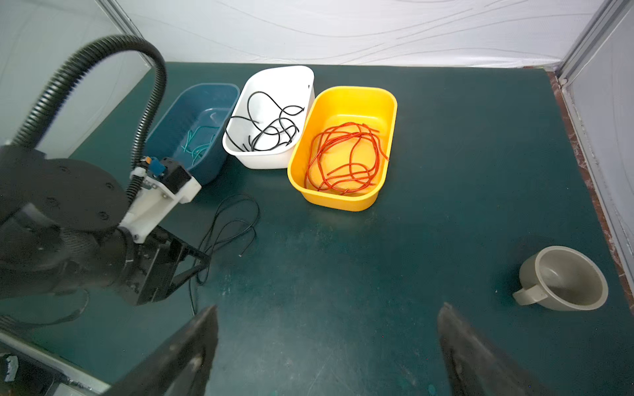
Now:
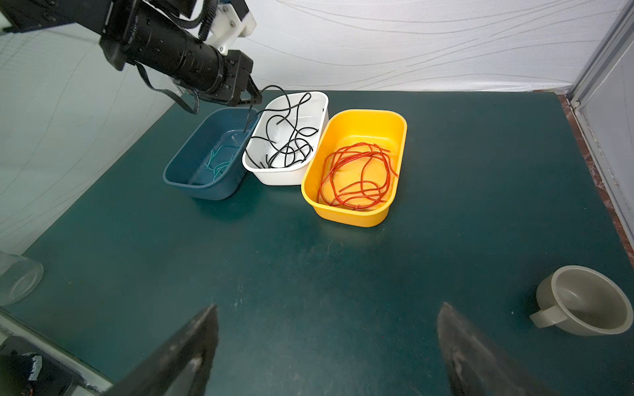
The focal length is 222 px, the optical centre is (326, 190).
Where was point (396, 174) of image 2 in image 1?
[386, 157]
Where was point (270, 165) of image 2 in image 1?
[254, 148]
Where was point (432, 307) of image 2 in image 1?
[420, 288]
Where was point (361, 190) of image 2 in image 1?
[349, 173]
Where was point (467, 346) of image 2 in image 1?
on the gripper
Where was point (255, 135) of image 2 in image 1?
[235, 114]
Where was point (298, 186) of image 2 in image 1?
[284, 170]
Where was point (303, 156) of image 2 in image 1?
[289, 138]
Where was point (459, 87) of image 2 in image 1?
[449, 62]
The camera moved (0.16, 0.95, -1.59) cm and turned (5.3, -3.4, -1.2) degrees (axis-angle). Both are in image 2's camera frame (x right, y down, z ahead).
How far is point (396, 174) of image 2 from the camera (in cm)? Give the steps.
In image 1: (386, 157)
Lens distortion: small
With the camera's turn undone = (386, 157) rotated by (-5.3, 3.4, 1.2) degrees = (400, 179)
Parallax in y = 179 - 174 = 5 px, too small to triangulate
Estimated depth ≈ 36.7 cm
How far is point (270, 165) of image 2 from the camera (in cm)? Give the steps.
In image 1: (254, 148)
Lens distortion: small
With the camera's turn undone = (254, 148) rotated by (-5.3, 3.4, 1.2) degrees = (270, 168)
Parallax in y = 168 - 165 = 3 px, too small to triangulate
Estimated depth ≈ 52.7 cm
